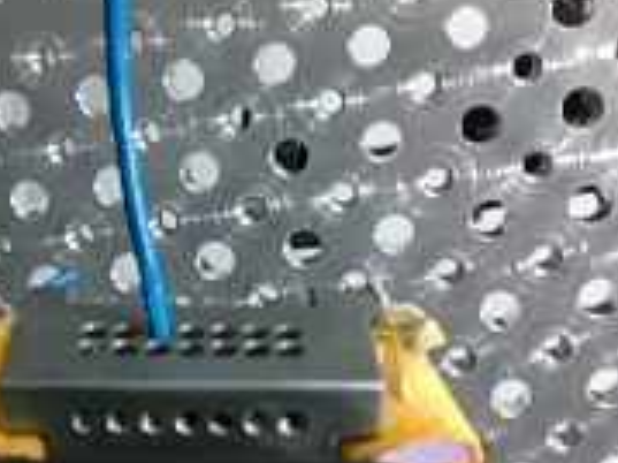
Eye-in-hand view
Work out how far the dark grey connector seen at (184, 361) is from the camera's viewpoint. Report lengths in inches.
4.6 in
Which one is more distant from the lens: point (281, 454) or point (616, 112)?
point (616, 112)
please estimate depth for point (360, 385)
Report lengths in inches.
4.5 in
